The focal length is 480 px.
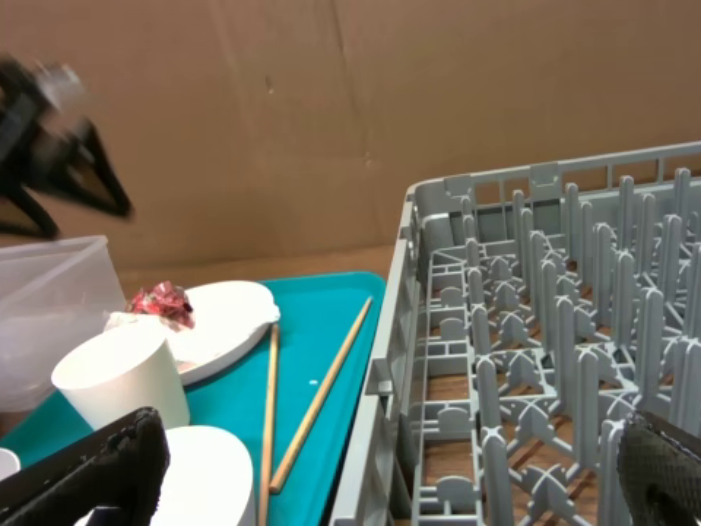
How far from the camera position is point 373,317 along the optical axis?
475 mm

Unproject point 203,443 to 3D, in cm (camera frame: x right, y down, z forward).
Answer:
(-9.2, 11.4, 30.8)

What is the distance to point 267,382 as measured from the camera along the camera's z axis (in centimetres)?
42.4

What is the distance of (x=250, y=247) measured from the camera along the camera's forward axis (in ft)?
2.310

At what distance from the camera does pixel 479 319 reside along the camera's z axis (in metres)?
0.351

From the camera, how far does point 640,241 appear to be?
425 mm

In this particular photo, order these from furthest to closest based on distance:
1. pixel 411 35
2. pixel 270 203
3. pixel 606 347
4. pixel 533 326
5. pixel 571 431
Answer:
pixel 270 203
pixel 411 35
pixel 533 326
pixel 606 347
pixel 571 431

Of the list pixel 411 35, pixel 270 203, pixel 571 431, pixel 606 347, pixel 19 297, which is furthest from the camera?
pixel 270 203

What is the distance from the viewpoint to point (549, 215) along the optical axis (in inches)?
19.80

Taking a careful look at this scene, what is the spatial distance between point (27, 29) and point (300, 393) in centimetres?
59.7

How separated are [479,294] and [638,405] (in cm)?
15.6

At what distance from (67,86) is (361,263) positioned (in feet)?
1.153

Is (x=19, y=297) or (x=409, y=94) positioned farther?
(x=409, y=94)

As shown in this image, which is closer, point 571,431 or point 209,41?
point 571,431

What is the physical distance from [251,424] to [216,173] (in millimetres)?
390

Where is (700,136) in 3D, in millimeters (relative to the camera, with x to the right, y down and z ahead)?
(391, -141, 494)

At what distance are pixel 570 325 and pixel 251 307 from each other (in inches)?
13.55

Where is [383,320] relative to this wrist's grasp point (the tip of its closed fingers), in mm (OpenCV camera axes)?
(12, 0, 190)

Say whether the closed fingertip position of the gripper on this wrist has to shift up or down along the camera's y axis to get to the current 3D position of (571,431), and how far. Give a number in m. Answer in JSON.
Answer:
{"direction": "down", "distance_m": 0.073}

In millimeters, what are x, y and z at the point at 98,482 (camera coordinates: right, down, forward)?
(-40, 35, 78)

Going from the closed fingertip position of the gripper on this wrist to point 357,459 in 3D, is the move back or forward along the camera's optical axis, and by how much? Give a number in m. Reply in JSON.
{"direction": "forward", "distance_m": 0.103}

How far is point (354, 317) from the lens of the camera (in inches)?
19.16

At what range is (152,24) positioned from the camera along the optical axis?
0.588 m

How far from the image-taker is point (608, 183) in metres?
0.487

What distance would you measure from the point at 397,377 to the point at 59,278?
1.324 feet

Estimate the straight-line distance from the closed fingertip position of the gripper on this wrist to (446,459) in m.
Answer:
0.229

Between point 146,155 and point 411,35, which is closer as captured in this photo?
point 411,35
